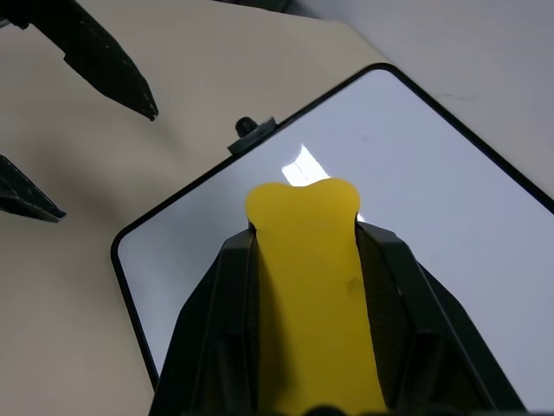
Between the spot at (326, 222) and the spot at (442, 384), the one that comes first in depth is the spot at (442, 384).
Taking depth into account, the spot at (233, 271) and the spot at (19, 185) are 3.9 in apart.
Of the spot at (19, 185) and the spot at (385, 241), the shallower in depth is the spot at (385, 241).
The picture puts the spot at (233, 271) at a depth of 2.9 in.
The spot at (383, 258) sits 3.0 in from the camera.
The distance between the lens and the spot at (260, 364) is 3.3 in.
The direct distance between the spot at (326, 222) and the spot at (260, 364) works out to 1.6 in.
